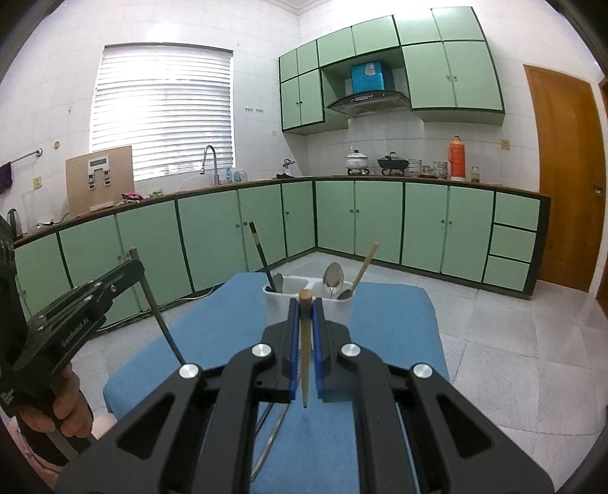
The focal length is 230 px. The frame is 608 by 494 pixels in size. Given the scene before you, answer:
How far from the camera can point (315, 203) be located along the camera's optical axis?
92.19 inches

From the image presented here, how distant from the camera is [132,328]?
3.833 ft

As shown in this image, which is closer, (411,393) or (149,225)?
(411,393)

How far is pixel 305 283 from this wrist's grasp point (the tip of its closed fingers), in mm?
291

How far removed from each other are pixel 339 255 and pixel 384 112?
1579 mm

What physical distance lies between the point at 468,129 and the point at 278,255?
2.135 meters

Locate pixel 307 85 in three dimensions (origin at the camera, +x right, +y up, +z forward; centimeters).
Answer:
(2.0, 175.3, 206.0)

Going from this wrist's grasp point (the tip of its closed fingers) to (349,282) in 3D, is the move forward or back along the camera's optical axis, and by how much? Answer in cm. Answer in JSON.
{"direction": "forward", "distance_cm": 26.9}

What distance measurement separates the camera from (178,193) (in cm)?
135.5

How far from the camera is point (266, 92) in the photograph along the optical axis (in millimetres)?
2224

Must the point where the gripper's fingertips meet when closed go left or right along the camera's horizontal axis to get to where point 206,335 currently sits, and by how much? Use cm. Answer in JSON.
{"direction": "left", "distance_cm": 21.4}

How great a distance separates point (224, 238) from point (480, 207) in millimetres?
1877

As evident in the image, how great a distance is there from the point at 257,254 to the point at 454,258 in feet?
5.162

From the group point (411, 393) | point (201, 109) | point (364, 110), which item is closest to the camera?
point (411, 393)

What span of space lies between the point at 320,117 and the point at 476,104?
150.0 cm

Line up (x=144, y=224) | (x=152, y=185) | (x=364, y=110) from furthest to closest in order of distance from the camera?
(x=364, y=110)
(x=152, y=185)
(x=144, y=224)

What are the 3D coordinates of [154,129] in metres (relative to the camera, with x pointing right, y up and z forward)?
(-1.313, 1.037, 1.506)

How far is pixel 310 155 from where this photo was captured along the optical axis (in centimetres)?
286.0

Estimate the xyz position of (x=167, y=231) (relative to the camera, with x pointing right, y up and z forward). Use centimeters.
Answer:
(-91.8, 11.6, 134.7)

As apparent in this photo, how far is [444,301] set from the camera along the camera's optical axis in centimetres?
136.4

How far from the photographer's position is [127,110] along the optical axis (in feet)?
4.141

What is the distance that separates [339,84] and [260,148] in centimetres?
116.7

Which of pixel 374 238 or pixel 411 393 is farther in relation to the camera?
pixel 374 238

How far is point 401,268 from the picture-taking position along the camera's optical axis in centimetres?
187.1

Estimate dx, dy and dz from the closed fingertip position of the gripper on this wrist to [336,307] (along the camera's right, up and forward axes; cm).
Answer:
(4.6, -5.2, 21.7)

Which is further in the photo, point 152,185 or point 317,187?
point 317,187

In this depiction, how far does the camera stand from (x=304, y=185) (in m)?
2.206
